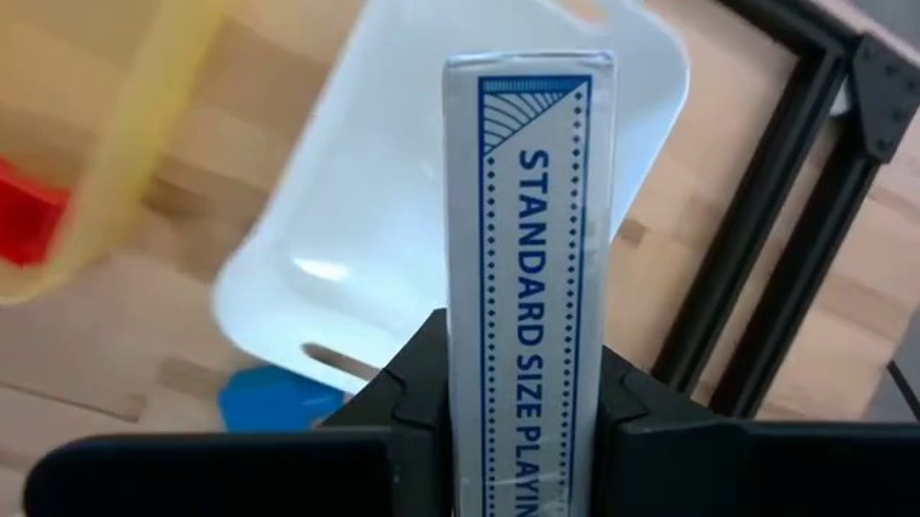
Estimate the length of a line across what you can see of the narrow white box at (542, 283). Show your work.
Actual size ≈ 1.9 cm
Edge pixels: (449, 285), (604, 283)
Size in pixels = √((604 - 449)² + (285 - 283)²) = 155 px
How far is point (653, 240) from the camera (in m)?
0.30
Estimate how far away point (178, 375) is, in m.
0.26
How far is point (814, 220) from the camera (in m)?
0.30
